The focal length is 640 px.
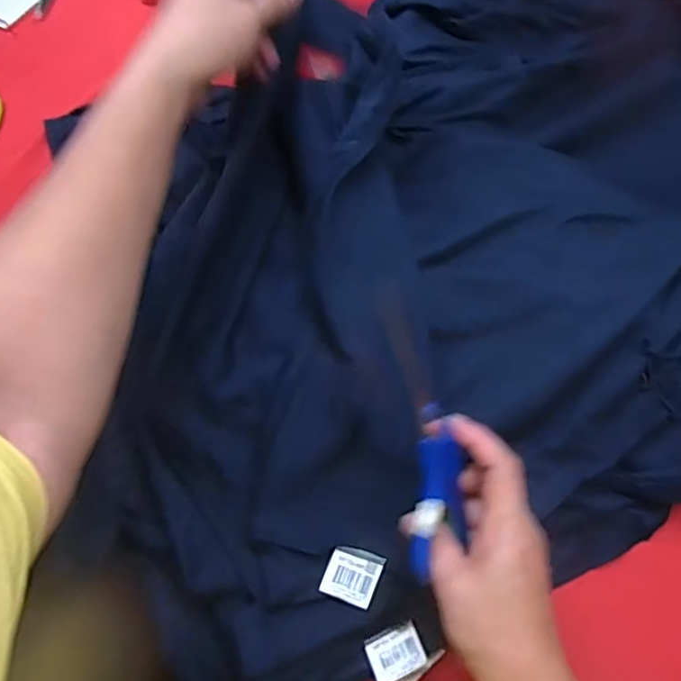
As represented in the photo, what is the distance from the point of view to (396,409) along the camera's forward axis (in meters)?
0.44

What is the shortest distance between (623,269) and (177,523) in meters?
0.35

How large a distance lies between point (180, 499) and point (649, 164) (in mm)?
414

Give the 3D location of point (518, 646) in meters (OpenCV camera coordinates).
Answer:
(0.090, 0.153, 0.315)

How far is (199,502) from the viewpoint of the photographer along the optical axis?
1.429ft

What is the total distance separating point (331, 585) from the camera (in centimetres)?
41.2

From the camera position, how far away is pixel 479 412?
43.3cm

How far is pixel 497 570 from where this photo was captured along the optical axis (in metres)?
0.33

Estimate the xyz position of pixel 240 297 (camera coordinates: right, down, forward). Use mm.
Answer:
(-68, -31, 467)

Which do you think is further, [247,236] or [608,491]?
[247,236]

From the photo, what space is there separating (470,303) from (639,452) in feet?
0.51

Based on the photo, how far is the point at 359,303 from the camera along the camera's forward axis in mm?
439

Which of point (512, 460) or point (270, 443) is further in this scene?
point (270, 443)

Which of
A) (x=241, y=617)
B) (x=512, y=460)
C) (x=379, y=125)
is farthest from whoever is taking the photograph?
(x=379, y=125)

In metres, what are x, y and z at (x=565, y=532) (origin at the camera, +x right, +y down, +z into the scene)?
(0.153, 0.131, 0.422)

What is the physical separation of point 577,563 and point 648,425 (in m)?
0.11

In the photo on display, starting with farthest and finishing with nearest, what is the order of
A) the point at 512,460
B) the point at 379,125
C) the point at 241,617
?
the point at 379,125 > the point at 241,617 > the point at 512,460

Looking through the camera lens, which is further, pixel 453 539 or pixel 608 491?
pixel 608 491

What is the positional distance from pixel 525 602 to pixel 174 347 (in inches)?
10.51

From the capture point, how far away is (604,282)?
1.421ft

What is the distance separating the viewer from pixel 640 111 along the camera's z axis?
18.91 inches

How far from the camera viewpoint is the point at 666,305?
41.2 cm

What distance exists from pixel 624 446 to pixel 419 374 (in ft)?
0.48
